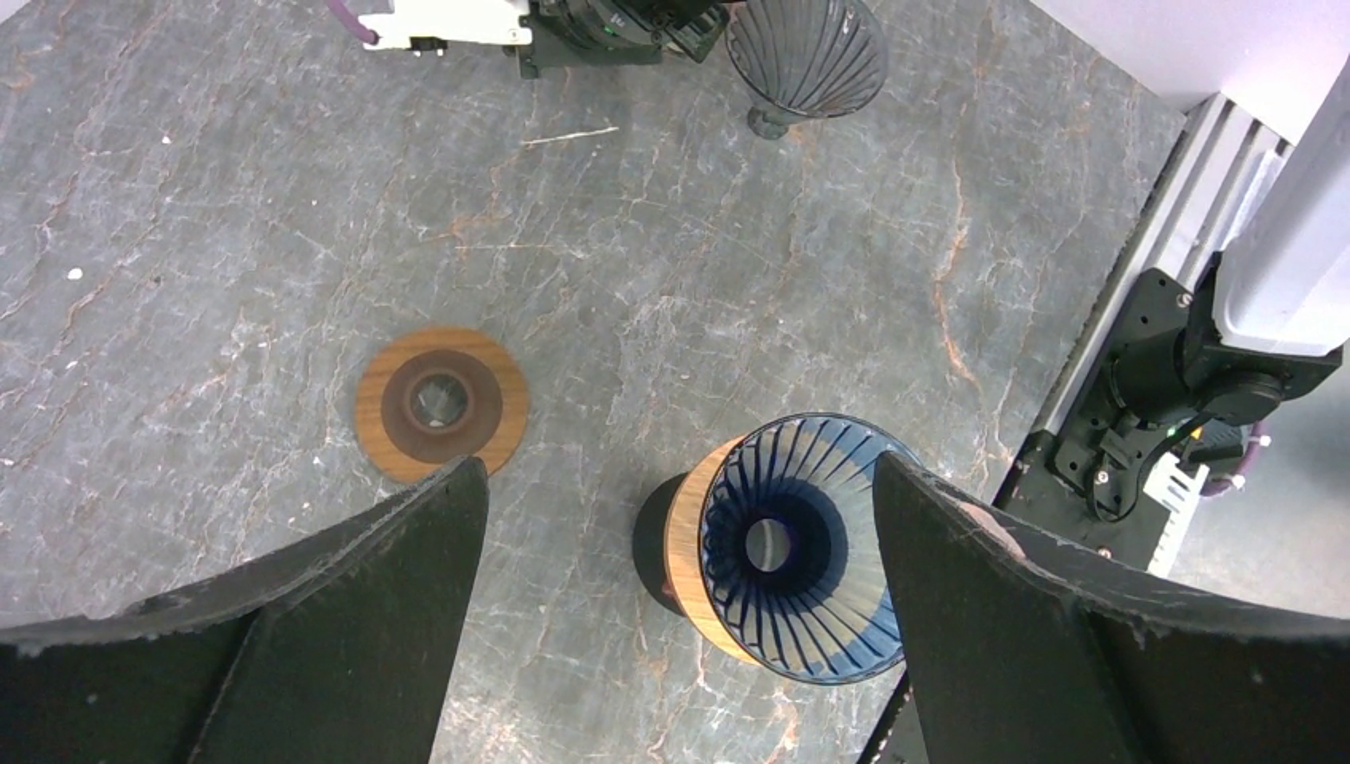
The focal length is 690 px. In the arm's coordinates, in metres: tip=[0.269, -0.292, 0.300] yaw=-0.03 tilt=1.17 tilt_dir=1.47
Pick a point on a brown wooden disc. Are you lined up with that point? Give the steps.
Brown wooden disc: at (448, 357)
Spot straight below the gripper: (605, 542)
Offset right in the image ≈ -0.098 m
Offset up in the image ≈ 0.108 m
Image right, in the arm's axes = (cos(yaw), sin(yaw)) = (cos(-0.03), sin(-0.03)) = (1.000, -0.030)
Image up, in the arm's axes = (-sin(yaw), cos(yaw)) = (0.030, 1.000)
Move = offset right * image right + offset up * image up = -0.098 * (1.000, -0.030) + 0.108 * (0.030, 1.000) = (-0.095, 0.111) m
Target = tip + move = (0.269, -0.292) + (-0.095, 0.111) = (0.174, -0.181) m
Distance to move = sqrt((-0.095)^2 + 0.111^2) = 0.146 m
Lined up (within 0.02 m)? 0.146 >= 0.02, so no
